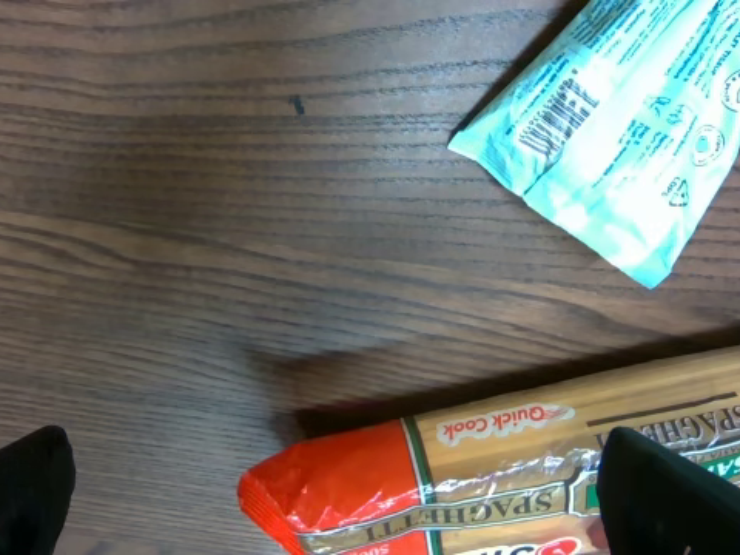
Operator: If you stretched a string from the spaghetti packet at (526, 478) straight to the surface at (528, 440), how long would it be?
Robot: 1.4 cm
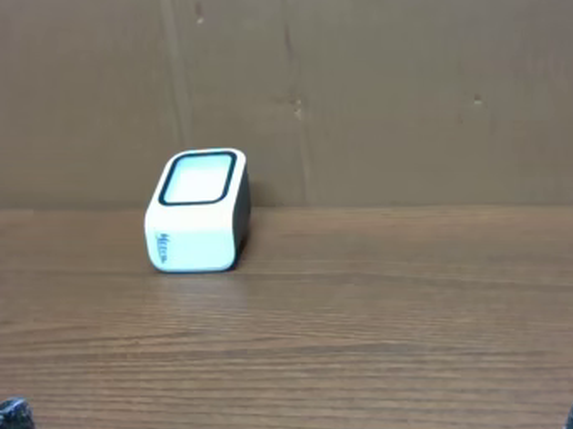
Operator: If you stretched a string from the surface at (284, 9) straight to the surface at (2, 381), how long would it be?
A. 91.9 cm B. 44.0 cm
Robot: B
